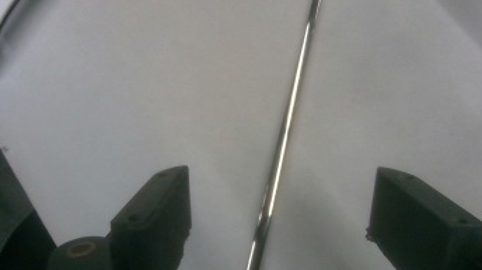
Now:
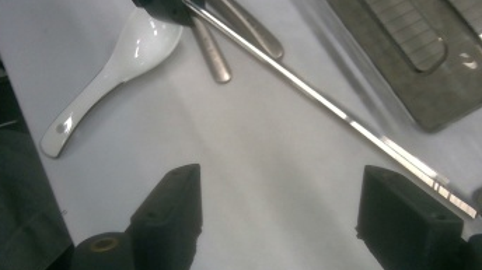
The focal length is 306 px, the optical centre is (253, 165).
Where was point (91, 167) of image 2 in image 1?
[29, 87]
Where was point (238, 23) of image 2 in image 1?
out of view
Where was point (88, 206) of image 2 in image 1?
[33, 137]
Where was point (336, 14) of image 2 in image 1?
out of view
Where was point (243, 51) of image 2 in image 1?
out of view
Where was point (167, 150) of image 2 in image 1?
[121, 49]
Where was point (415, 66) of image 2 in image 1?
out of view
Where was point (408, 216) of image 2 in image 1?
on the gripper
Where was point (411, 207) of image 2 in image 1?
on the gripper
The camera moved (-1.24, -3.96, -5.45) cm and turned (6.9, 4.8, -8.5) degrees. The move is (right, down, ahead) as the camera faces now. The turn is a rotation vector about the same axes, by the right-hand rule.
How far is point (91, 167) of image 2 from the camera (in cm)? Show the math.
In image 1: (29, 87)
Lens distortion: small
With the camera's turn undone = (29, 87) rotated by (-6.9, -4.8, 8.5) degrees = (7, 86)
Disparity in x = 7 − 91 = -84 px
Pixels from centre = 7 − 253 = -246 px
Depth = (focal length × move right − pixels from centre × move ahead) ÷ disparity = (306 × (-1.24) − (-246) × (-5.45)) ÷ (-84) = (-379.44 − 1340.7) ÷ (-84) = -1720.14 ÷ (-84) = 20.5 cm
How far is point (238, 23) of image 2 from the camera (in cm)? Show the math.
In image 1: out of view, so can't triangulate
Depth ≈ 23.3 cm
